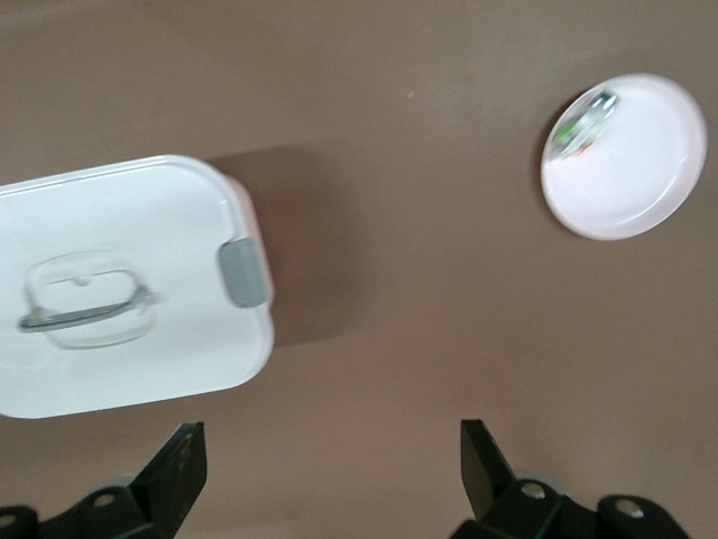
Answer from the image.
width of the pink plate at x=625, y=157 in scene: 20.2 cm
